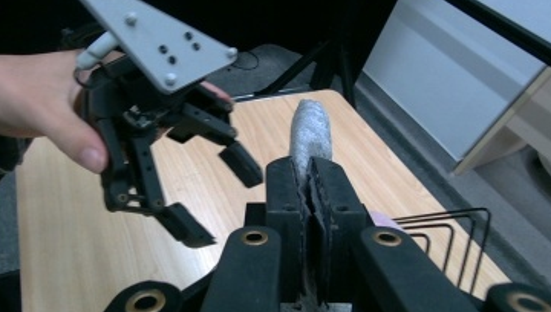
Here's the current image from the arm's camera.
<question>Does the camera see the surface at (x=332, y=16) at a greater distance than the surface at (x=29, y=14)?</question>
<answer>Yep.</answer>
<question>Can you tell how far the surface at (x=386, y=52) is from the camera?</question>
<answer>Roughly 5.7 feet.</answer>
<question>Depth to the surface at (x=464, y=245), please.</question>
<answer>Roughly 1.7 feet.</answer>
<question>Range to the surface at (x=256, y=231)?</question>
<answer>Roughly 0.2 feet.</answer>
